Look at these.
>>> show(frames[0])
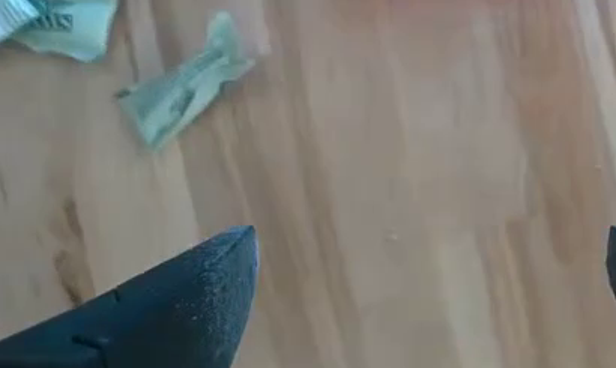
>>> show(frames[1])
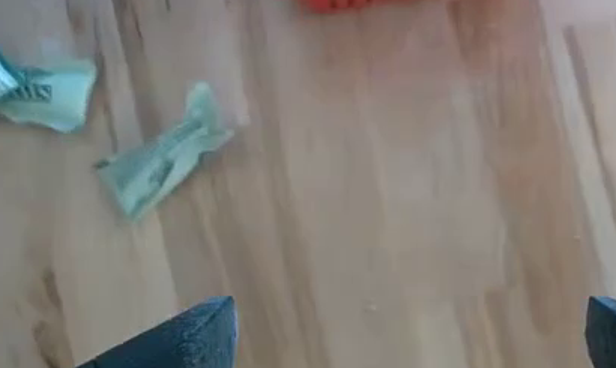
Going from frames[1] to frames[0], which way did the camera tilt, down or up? Down.
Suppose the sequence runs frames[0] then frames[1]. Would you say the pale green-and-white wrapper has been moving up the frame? No.
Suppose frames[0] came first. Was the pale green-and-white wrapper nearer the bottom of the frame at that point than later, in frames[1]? No.
